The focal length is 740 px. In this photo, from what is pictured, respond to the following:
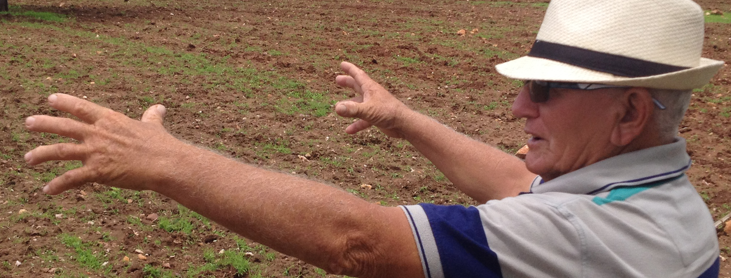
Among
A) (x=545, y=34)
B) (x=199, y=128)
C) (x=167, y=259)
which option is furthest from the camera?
(x=199, y=128)

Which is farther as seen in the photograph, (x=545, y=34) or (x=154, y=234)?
(x=154, y=234)

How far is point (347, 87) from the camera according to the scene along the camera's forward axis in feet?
7.58

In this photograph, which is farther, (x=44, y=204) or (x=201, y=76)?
(x=201, y=76)

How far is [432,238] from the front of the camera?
1297 mm

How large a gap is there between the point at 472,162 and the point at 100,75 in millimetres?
6993

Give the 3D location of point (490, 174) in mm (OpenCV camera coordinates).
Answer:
(365, 104, 2178)

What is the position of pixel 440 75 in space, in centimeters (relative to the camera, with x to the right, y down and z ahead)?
(96, -82, 952)

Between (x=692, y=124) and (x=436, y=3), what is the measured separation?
1077 centimetres

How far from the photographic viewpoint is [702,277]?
4.62ft

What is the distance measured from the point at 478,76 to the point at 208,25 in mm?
5220

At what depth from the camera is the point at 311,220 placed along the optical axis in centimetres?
138

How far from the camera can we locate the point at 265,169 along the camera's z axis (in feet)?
4.92

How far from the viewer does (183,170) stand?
144 centimetres

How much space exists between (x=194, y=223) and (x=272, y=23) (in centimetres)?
870

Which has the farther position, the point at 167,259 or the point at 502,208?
the point at 167,259

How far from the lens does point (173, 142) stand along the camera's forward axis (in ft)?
4.85

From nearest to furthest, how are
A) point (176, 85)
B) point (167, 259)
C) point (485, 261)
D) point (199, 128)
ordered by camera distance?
point (485, 261) → point (167, 259) → point (199, 128) → point (176, 85)

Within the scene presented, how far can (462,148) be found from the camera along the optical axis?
7.36 ft

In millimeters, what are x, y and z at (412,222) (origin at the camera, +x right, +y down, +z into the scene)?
(82, 148, 1322)

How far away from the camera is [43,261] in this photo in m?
4.09

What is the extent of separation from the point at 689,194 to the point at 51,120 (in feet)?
4.19

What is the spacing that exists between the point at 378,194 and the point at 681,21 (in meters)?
4.13
